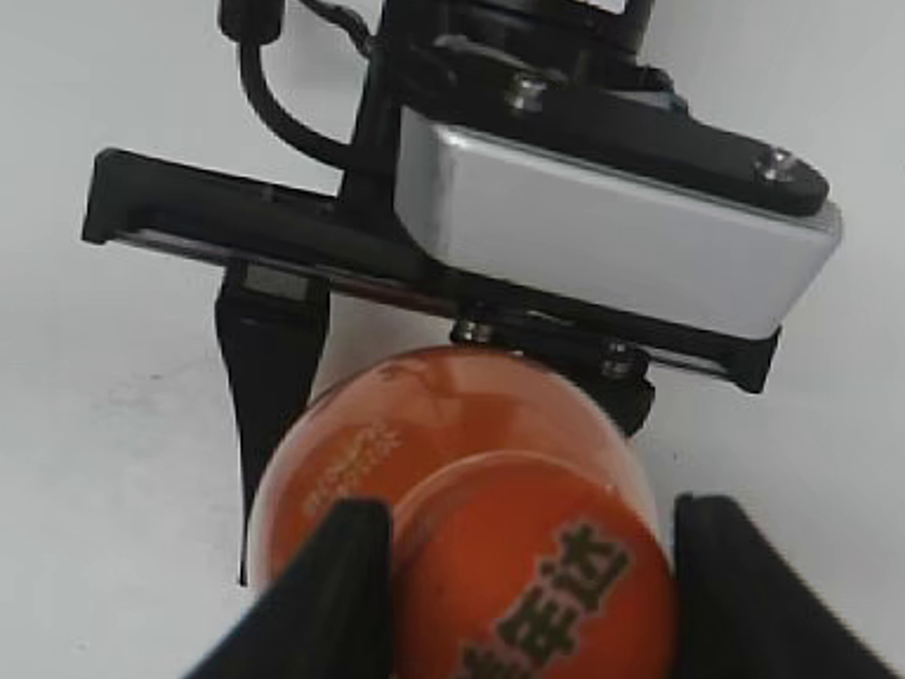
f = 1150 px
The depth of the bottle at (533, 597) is 10.9 cm.
